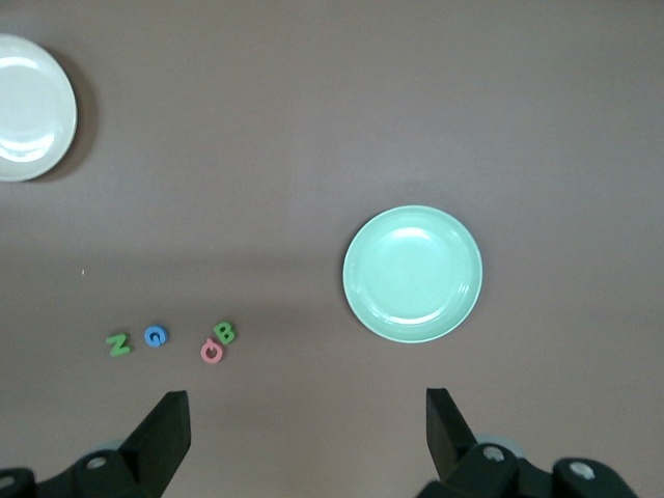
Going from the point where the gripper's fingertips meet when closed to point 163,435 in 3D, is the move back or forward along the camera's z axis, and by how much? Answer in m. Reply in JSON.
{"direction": "back", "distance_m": 0.039}

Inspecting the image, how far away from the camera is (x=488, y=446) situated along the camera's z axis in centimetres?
10.6

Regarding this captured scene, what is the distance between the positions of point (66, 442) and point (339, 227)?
0.551 metres

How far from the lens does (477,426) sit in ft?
2.015

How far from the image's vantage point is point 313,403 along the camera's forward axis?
61.7 centimetres

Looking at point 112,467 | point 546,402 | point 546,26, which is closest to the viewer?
point 112,467

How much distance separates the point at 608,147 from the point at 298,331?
525mm

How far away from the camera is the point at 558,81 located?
1.855 ft

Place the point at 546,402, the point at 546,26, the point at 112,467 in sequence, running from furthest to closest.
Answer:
the point at 546,402, the point at 546,26, the point at 112,467

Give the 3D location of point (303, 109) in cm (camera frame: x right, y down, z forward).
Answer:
(-4.5, -20.4, 57.8)

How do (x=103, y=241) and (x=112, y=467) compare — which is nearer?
(x=112, y=467)

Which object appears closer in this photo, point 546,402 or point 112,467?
point 112,467

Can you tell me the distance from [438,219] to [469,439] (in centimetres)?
48.6

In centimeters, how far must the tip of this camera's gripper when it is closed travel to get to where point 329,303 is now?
43.9

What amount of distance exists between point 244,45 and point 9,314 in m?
0.544

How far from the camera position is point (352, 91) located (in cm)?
57.4

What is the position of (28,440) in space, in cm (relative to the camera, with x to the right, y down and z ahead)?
(-48.6, 30.2, 63.3)

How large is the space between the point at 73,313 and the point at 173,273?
17.2 cm

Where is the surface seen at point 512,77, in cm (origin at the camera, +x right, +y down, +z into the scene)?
(25.2, -24.7, 56.6)

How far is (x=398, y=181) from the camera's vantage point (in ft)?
1.919

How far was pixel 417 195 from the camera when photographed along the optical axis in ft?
1.923

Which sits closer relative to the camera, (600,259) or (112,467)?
(112,467)

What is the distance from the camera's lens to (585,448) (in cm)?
61.4

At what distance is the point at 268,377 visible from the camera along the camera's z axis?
61.5 centimetres

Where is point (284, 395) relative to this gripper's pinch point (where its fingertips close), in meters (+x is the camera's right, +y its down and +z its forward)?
(-0.066, 0.164, 0.453)

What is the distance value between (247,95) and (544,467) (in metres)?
0.721

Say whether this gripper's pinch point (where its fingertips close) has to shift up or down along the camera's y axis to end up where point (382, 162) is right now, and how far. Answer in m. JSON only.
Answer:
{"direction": "up", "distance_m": 0.188}
